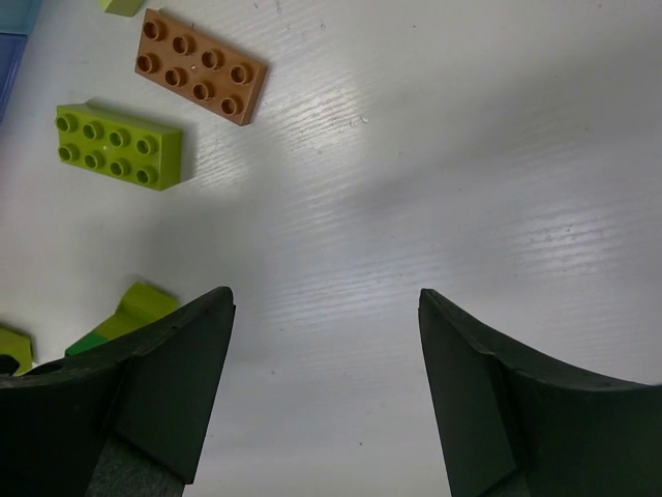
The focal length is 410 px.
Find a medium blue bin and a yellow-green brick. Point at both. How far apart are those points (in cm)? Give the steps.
Medium blue bin: at (22, 20), depth ≈ 21.7 cm
Yellow-green brick: at (137, 150), depth ≈ 21.0 cm
Difference across the image ≈ 9.7 cm
Depth difference = 21.7 - 21.0 = 0.7 cm
Distance = sqrt(difference across the image^2 + depth difference^2) = sqrt(9.7^2 + 0.7^2) = 9.7 cm
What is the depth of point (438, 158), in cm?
19.8
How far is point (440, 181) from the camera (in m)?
0.202
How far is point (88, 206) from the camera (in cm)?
25.8
